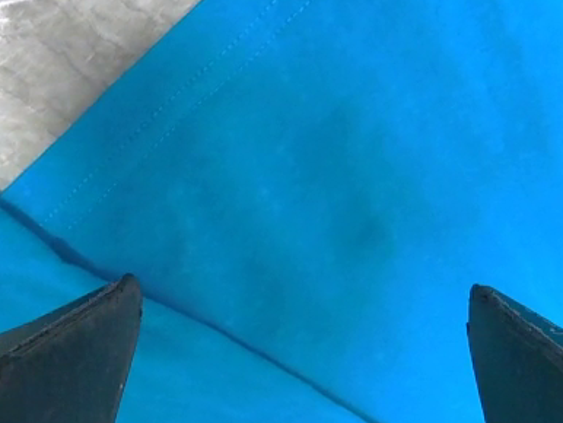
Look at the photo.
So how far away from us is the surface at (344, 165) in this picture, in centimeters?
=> about 19.4 centimeters
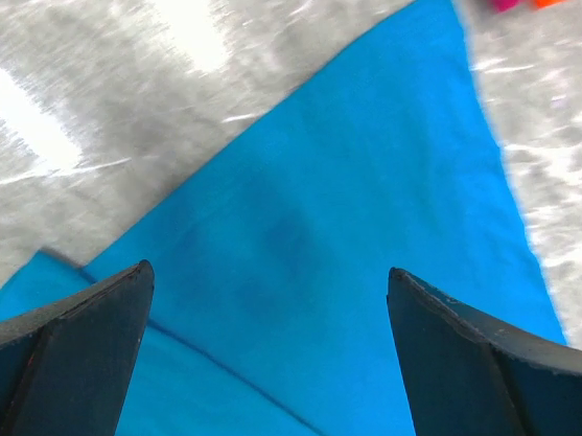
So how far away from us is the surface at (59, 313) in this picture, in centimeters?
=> about 9.5 centimeters
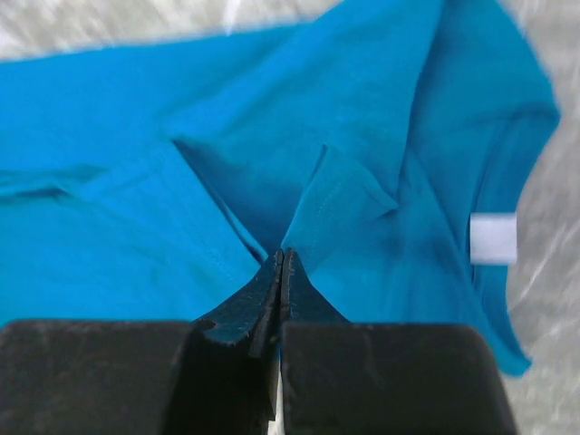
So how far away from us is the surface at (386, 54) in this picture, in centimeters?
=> about 18.9 centimeters
